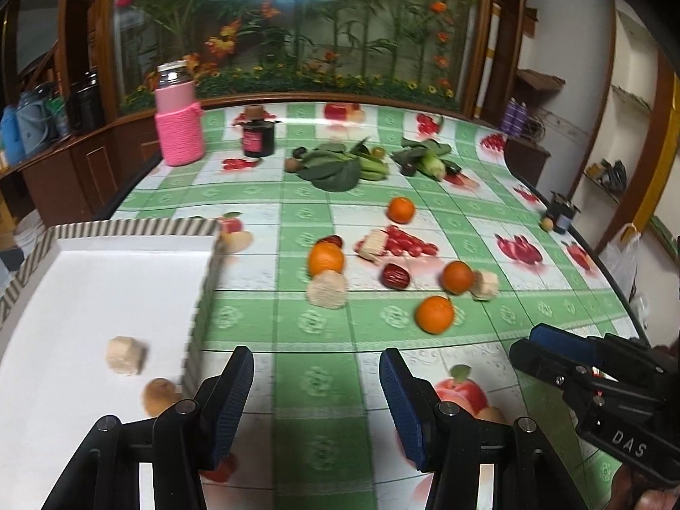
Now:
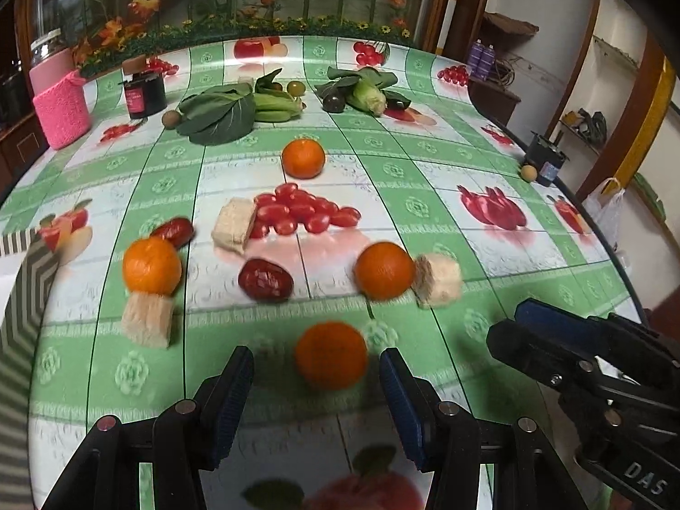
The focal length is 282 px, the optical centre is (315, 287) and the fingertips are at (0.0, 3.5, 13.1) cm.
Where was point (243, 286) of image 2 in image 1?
[383, 278]
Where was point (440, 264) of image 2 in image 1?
[487, 273]
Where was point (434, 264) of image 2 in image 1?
[484, 273]
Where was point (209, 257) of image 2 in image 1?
[354, 262]
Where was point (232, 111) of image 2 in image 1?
[345, 168]
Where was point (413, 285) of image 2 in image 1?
[471, 287]
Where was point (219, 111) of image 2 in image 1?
[332, 167]
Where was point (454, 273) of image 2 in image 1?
[495, 279]
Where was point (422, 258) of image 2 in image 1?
[477, 271]
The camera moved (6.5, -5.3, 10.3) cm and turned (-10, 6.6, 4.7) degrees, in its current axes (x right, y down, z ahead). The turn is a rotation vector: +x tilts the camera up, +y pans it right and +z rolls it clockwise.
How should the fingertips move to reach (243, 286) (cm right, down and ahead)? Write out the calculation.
Match in image 1: (383, 278)
Lens distortion: small
With the camera's turn undone = (383, 278) rotated by (10, -6.6, -4.7) degrees = (348, 224)
Parallax in x = 348 − 243 = 105 px
Pixels from centre = 348 − 315 = 33 px
Depth = (focal length × move right − pixels from centre × move ahead) ÷ parallax = (282 × 6.5 − 33 × 10.3) ÷ 105 = (1833 − 339.9) ÷ 105 = 1493.1 ÷ 105 = 14.2 cm
Right of the camera = (x − centre x) × depth ÷ focal length = (243 − 315) × 14.2 ÷ 282 = -3.6 cm
Down from the camera = (y − centre y) × depth ÷ focal length = (286 − 287) × 14.2 ÷ 282 = -0.1 cm
Offset = (right, down, depth) − fingertips = (-3.6, -0.1, 14.2) − (0.0, 3.5, 13.1) = (-3.6, -3.6, 1.1) cm
Would closing now pinch that exact spot? no
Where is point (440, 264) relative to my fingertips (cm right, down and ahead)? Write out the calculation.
Match in image 1: (487, 273)
Lens distortion: too large to triangulate
Depth ≈ 13.5 cm
Right of the camera ≈ 6.5 cm
Down from the camera ≈ -1.2 cm
Offset = (right, down, depth) − fingertips = (6.5, -1.2, 13.5) − (0.0, 3.5, 13.1) = (6.5, -4.7, 0.4) cm
Would closing now pinch that exact spot? no
